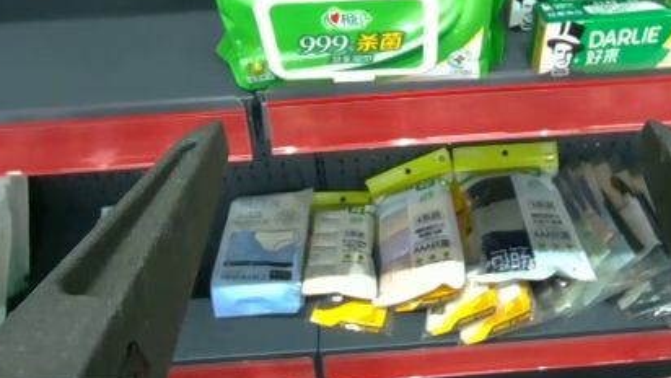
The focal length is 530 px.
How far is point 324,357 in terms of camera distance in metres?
0.718

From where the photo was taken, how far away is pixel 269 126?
15.51 inches

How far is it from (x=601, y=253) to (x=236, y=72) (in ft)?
1.915

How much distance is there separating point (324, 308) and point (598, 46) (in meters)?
0.502

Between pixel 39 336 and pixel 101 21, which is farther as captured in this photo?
pixel 101 21

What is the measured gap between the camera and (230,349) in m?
0.729

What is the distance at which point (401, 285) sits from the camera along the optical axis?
71.7cm

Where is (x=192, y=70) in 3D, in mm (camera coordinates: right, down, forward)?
(-108, -92, 424)

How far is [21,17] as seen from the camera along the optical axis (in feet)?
1.684

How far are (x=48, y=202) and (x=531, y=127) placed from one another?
2.508 ft

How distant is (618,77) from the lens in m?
0.381

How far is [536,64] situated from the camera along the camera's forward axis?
380 millimetres

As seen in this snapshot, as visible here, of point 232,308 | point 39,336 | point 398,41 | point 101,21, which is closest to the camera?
point 39,336

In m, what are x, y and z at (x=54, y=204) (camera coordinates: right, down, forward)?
(-0.427, 0.022, 0.878)

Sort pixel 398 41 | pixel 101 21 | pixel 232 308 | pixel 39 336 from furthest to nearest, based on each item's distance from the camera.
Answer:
pixel 232 308 > pixel 101 21 > pixel 398 41 > pixel 39 336

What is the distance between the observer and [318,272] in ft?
2.441

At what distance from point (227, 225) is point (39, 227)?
29.6 centimetres

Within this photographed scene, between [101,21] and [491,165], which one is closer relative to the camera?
[101,21]

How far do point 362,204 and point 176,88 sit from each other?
0.455 m

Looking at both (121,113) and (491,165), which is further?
(491,165)

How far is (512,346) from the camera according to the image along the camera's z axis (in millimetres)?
710

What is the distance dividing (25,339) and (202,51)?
1.296 ft

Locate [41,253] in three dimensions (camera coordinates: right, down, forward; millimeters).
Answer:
(-423, 91, 837)
